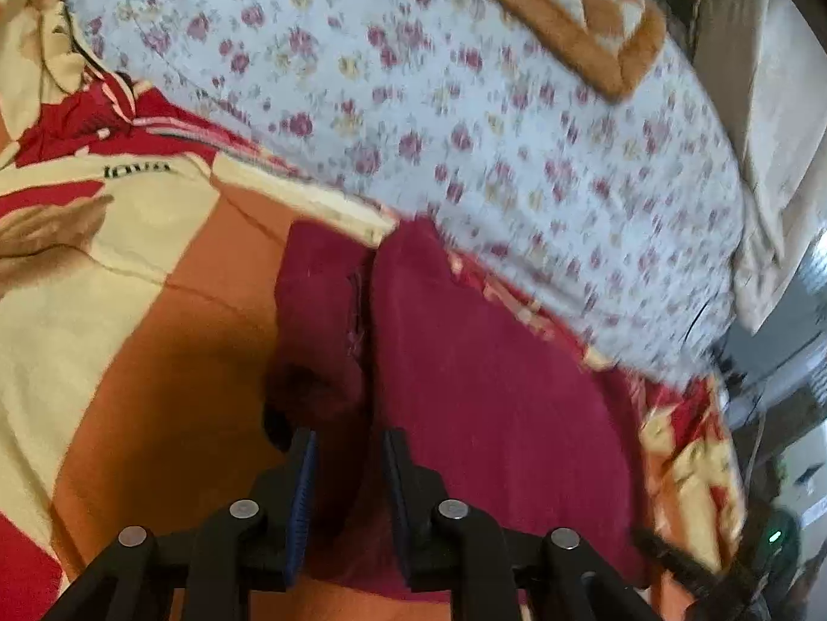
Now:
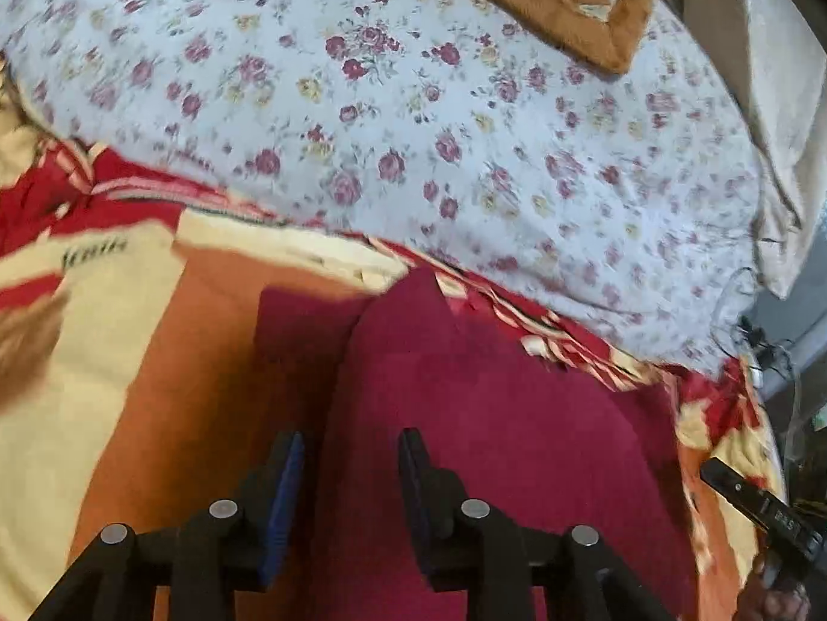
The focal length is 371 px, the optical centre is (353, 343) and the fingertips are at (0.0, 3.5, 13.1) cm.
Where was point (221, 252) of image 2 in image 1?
[251, 192]
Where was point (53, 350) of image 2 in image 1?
[92, 237]
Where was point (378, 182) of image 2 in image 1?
[396, 158]
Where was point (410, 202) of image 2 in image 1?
[422, 180]
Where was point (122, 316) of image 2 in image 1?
[159, 223]
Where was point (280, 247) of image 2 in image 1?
[304, 198]
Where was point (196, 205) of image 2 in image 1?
[229, 150]
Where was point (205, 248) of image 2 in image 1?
[237, 186]
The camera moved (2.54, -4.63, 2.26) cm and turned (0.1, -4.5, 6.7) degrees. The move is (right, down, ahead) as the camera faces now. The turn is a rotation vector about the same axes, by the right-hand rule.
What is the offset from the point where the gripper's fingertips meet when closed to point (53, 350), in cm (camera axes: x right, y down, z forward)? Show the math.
In image 1: (92, 237)
Lens distortion: too large to triangulate
Depth by eye ≈ 15.1 cm
Right of the camera ≈ -16.1 cm
Down from the camera ≈ 0.4 cm
Offset = (right, down, depth) - fingertips = (-16.1, 0.4, 15.1) - (0.0, 3.5, 13.1) = (-16.1, -3.1, 2.0) cm
Between the fingers? no
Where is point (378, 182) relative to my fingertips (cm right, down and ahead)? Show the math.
In image 1: (396, 158)
Lens distortion: too large to triangulate
Depth by eye ≈ 31.9 cm
Right of the camera ≈ 2.3 cm
Down from the camera ≈ -14.8 cm
Offset = (right, down, depth) - fingertips = (2.3, -14.8, 31.9) - (0.0, 3.5, 13.1) = (2.3, -18.3, 18.8) cm
Between the fingers? no
